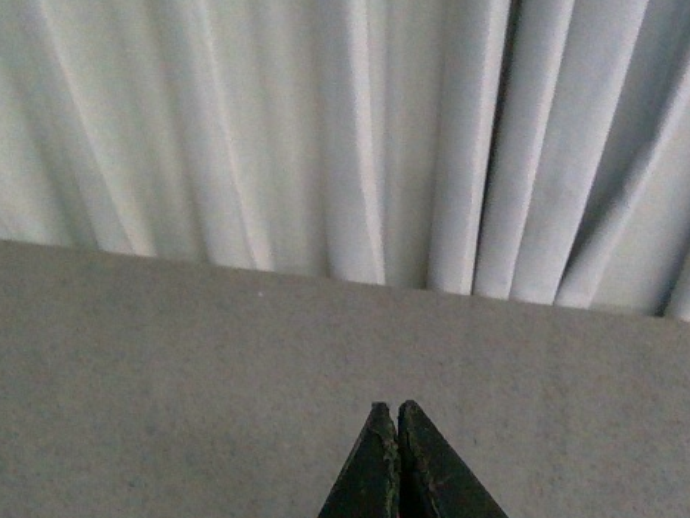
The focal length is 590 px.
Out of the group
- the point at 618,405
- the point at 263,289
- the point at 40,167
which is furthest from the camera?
the point at 40,167

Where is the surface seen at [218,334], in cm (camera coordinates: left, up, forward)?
(11.4, -6.8, 53.1)

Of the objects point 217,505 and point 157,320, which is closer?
point 217,505

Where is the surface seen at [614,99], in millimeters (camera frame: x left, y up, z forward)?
(-189, 112, 415)

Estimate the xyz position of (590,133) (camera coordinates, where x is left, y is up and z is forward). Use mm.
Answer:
(-182, 93, 436)

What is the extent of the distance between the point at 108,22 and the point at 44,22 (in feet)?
0.170

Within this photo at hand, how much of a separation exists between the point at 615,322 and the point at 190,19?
1.457 feet

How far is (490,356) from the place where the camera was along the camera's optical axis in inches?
19.31

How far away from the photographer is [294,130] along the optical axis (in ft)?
1.779

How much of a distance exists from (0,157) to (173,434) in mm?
395

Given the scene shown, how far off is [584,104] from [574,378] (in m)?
0.211

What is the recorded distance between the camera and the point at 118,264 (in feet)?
2.095

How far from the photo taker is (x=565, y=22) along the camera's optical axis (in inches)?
15.74

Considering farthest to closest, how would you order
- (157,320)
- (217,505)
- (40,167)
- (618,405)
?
1. (40,167)
2. (157,320)
3. (618,405)
4. (217,505)

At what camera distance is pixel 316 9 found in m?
0.459

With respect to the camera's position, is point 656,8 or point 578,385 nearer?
point 656,8

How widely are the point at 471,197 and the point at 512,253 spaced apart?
0.066m

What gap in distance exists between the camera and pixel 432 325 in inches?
20.82

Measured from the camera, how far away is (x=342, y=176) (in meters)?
0.526

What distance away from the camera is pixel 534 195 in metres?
0.485

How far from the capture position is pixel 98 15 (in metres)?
0.530

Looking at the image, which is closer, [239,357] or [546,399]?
[546,399]
